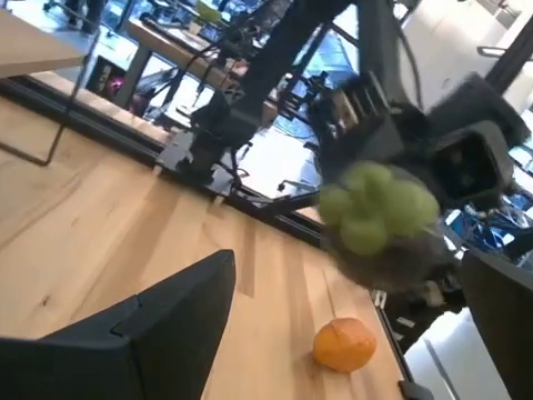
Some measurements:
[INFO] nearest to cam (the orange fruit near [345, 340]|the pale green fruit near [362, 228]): The pale green fruit
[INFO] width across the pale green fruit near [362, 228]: 2.4 centimeters
